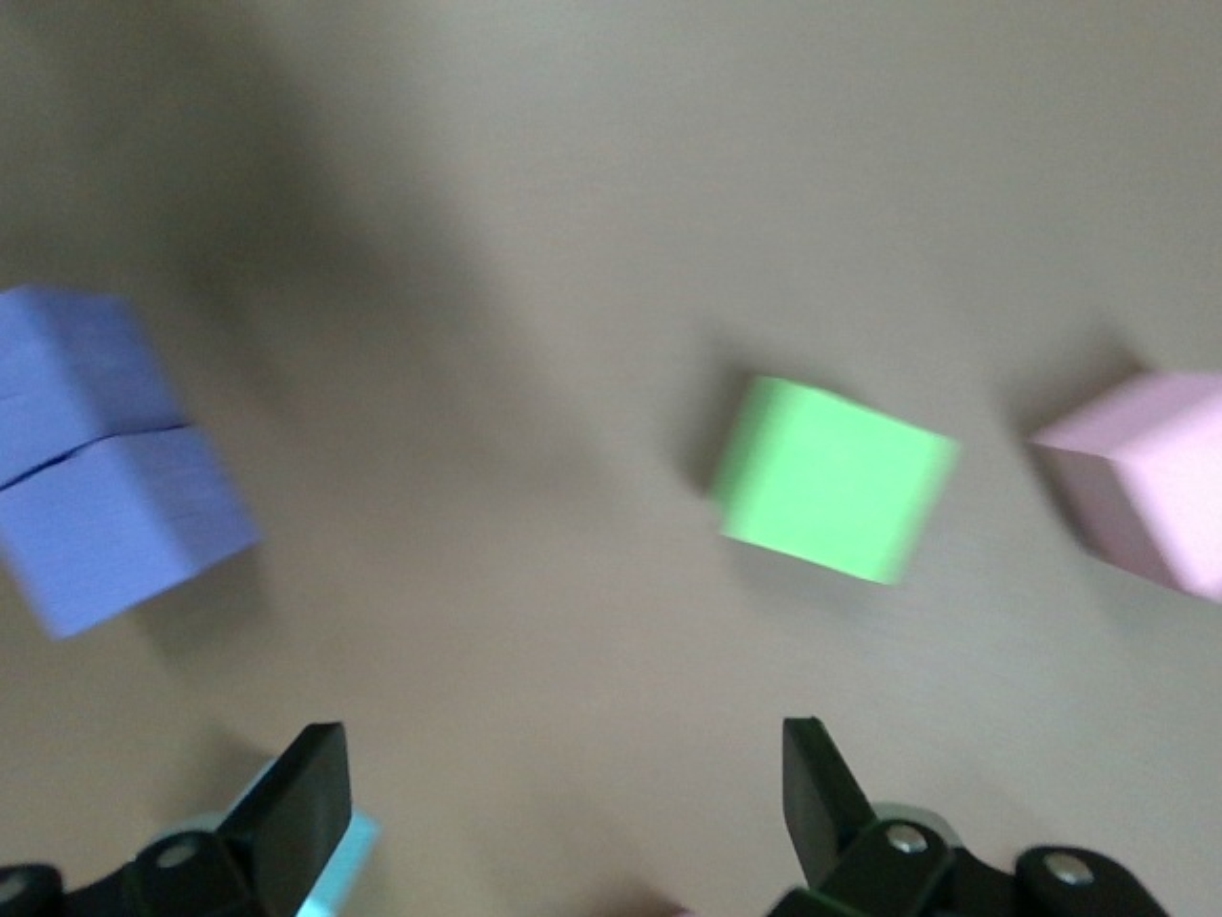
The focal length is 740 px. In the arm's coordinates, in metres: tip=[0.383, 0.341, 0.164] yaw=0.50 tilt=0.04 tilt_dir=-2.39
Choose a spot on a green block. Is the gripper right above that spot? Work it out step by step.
Green block: pixel (829, 482)
Where the gripper would land: (602, 548)
Gap right in the image ~ 0.085 m
Gap up in the image ~ 0.038 m
Image right, in the arm's axes = (cos(yaw), sin(yaw)) = (cos(0.50), sin(0.50)) = (0.878, 0.479)
Image up, in the arm's axes = (-sin(yaw), cos(yaw)) = (-0.479, 0.878)
Move = gap right * image right + gap up * image up = 0.085 * (0.878, 0.479) + 0.038 * (-0.479, 0.878) = (0.056, 0.074) m
Goal = tip + move = (0.383, 0.341) + (0.056, 0.074) = (0.439, 0.415) m
Distance to move = sqrt(0.056**2 + 0.074**2) = 0.093 m
Lined up (within 0.02 m)? 0.093 >= 0.02, so no
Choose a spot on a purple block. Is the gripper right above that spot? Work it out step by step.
Purple block: pixel (121, 520)
Where the gripper would land: (602, 548)
Gap right in the image ~ -0.171 m
Gap up in the image ~ 0.026 m
Image right, in the arm's axes = (cos(yaw), sin(yaw)) = (cos(0.50), sin(0.50)) = (0.878, 0.479)
Image up, in the arm's axes = (-sin(yaw), cos(yaw)) = (-0.479, 0.878)
Move = gap right * image right + gap up * image up = -0.171 * (0.878, 0.479) + 0.026 * (-0.479, 0.878) = (-0.163, -0.059) m
Goal = tip + move = (0.383, 0.341) + (-0.163, -0.059) = (0.220, 0.282) m
Distance to move = sqrt((-0.163)**2 + (-0.059)**2) = 0.173 m
Lined up (within 0.02 m)? 0.173 >= 0.02, so no
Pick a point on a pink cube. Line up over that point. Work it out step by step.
Pink cube: pixel (1135, 459)
Where the gripper would land: (602, 548)
Gap right in the image ~ 0.199 m
Gap up in the image ~ 0.045 m
Image right, in the arm's axes = (cos(yaw), sin(yaw)) = (cos(0.50), sin(0.50)) = (0.878, 0.479)
Image up, in the arm's axes = (-sin(yaw), cos(yaw)) = (-0.479, 0.878)
Move = gap right * image right + gap up * image up = 0.199 * (0.878, 0.479) + 0.045 * (-0.479, 0.878) = (0.153, 0.135) m
Goal = tip + move = (0.383, 0.341) + (0.153, 0.135) = (0.536, 0.476) m
Distance to move = sqrt(0.153**2 + 0.135**2) = 0.204 m
Lined up before the move (within 0.02 m)? 0.204 >= 0.02, so no
